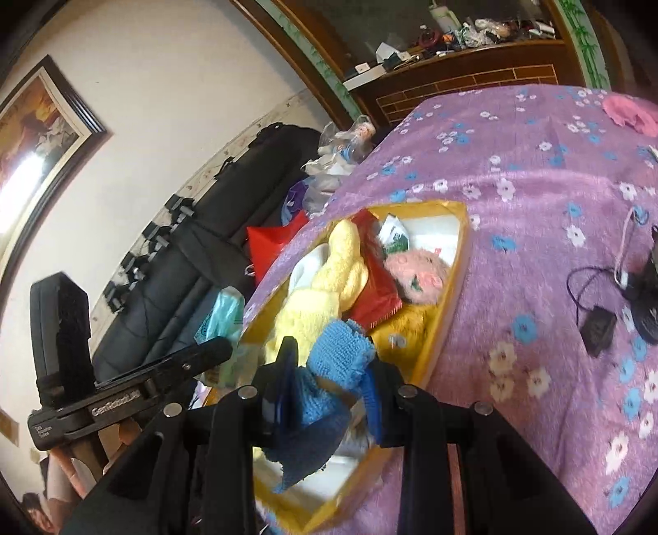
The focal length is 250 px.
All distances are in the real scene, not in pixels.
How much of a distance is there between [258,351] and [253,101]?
5.470ft

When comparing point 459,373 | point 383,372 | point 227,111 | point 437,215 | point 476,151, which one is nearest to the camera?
point 383,372

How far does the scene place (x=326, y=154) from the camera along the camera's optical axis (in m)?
1.103

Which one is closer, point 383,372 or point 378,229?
point 383,372

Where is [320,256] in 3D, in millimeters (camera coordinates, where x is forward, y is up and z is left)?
(267, 21, 8)

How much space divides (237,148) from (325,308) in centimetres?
146.6

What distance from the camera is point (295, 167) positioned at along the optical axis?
1.256m

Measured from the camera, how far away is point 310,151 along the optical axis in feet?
4.200

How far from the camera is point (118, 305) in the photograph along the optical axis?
88.4 centimetres

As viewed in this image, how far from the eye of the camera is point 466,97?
1.452 ft

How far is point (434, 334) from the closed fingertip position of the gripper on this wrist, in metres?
0.067

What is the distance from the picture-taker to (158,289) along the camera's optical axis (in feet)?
3.060

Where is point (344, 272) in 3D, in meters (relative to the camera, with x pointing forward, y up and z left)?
(0.184, 0.003, -0.013)

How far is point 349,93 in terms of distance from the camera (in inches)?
46.10

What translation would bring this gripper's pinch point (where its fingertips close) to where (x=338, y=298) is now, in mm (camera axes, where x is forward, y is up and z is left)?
(41, 22, -6)

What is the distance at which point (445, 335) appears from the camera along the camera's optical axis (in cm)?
17.9

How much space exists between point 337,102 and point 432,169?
144.4 centimetres

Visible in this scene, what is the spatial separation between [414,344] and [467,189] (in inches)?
7.42

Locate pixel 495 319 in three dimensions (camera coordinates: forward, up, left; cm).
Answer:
(16.4, -3.4, -13.1)

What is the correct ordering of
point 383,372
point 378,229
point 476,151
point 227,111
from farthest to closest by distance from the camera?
point 227,111
point 476,151
point 378,229
point 383,372

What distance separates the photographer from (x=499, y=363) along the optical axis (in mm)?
142

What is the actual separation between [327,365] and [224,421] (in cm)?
5.2

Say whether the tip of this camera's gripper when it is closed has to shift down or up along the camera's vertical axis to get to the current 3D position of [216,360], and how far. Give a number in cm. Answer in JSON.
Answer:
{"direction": "down", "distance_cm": 2.2}

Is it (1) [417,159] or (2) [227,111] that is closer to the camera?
(1) [417,159]

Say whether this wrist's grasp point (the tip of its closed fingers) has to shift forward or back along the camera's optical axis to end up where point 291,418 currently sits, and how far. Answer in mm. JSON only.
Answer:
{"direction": "back", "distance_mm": 46}

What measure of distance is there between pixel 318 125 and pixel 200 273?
1.317 meters

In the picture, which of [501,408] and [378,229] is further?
[378,229]
